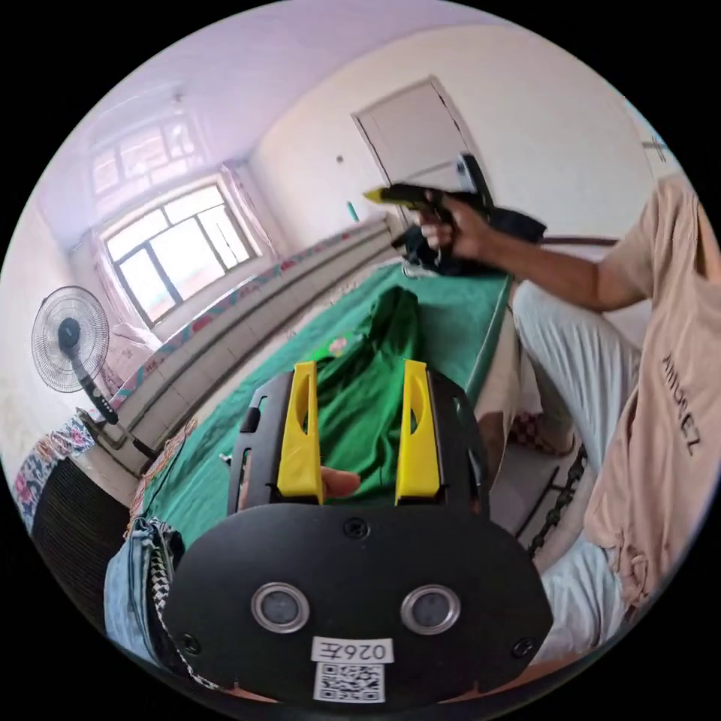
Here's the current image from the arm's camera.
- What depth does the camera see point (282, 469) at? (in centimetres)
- 6.6cm or so.
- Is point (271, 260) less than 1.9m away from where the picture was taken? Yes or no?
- No
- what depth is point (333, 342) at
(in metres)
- Its depth is about 0.725m.
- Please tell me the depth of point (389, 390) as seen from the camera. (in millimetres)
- About 422mm from the camera.
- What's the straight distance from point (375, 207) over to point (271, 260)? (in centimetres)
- Roughly 202.2cm in a straight line.
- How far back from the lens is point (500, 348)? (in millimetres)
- I'd say 400mm.
